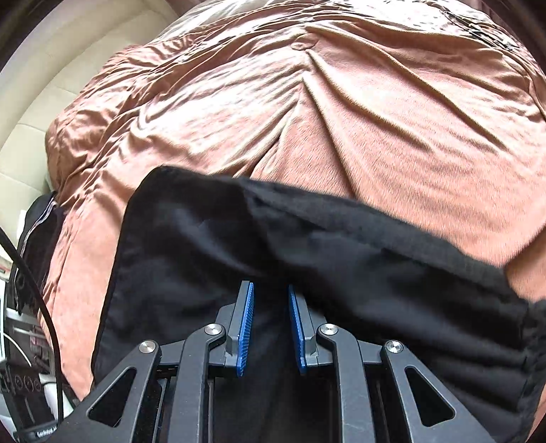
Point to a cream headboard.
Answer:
(20, 142)

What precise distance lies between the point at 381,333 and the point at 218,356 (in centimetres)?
7.3

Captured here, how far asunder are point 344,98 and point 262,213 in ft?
0.405

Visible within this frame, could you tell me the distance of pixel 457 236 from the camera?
87 mm

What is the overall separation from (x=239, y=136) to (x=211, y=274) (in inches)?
4.65

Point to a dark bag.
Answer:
(38, 227)

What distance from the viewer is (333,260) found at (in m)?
0.100

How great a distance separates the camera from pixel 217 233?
14.2cm

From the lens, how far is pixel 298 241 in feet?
0.367

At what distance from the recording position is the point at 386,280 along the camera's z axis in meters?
0.093

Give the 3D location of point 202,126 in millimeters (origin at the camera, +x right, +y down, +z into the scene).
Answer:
(-75, -103, 212)

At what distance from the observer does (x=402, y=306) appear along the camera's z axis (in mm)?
85

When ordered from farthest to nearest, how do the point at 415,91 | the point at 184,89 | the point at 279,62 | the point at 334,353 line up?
the point at 184,89, the point at 279,62, the point at 415,91, the point at 334,353

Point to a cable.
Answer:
[31,277]

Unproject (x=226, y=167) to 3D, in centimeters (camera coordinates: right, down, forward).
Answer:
(-3.5, -4.2, 16.4)

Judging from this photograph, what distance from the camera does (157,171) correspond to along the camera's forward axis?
0.164 meters

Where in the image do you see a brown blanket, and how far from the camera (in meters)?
(344,110), 0.151 meters

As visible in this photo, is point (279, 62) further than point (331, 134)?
Yes

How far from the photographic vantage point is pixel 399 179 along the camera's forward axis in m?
0.112

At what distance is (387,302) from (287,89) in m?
0.203

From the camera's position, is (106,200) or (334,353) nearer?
(334,353)
